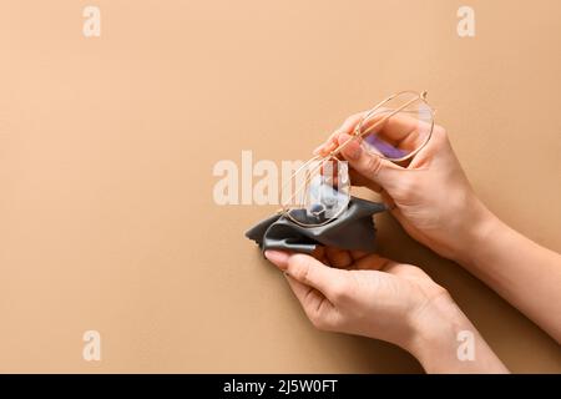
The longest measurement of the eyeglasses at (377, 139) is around 137mm.
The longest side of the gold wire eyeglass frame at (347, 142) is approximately 141mm.
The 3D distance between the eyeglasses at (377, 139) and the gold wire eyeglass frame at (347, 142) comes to 32mm.
